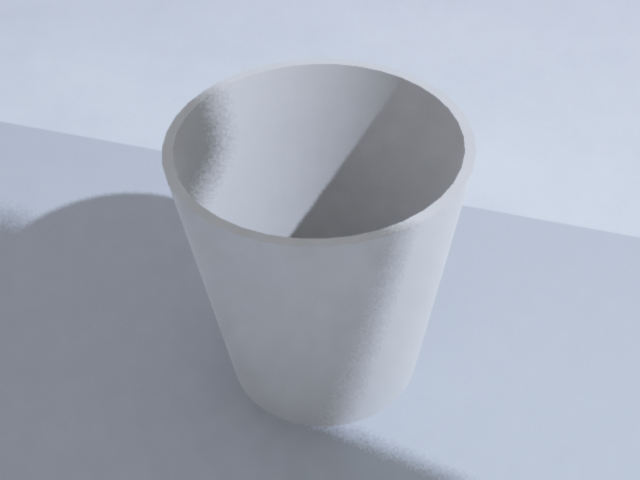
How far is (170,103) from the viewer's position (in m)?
0.454

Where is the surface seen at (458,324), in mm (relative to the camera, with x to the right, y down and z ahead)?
(48, 29, 348)

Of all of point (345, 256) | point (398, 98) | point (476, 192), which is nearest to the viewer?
point (345, 256)

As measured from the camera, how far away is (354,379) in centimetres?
29.8

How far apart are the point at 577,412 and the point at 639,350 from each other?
3.6 centimetres

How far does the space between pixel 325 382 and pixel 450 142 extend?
79mm

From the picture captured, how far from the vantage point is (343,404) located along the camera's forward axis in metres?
0.308

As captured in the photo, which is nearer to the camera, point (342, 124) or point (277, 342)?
point (277, 342)

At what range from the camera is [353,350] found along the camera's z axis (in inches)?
11.26

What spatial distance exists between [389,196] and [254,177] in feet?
0.145

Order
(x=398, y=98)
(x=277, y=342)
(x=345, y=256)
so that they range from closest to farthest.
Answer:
(x=345, y=256), (x=277, y=342), (x=398, y=98)

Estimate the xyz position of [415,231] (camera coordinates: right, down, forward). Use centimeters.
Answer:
(2.4, -0.2, 25.6)

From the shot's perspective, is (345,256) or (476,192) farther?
(476,192)

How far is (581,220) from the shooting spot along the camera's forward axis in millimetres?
388

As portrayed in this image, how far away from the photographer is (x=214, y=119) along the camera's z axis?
304 mm

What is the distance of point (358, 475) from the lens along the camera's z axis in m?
0.303

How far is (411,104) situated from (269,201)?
5.9cm

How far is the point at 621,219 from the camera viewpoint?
1.273ft

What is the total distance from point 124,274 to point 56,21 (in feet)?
0.647

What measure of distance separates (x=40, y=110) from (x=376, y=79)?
0.663 ft

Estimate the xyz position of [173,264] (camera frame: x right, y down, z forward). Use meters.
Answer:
(-0.054, 0.009, 0.374)

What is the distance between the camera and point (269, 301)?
270mm

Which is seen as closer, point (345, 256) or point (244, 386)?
point (345, 256)
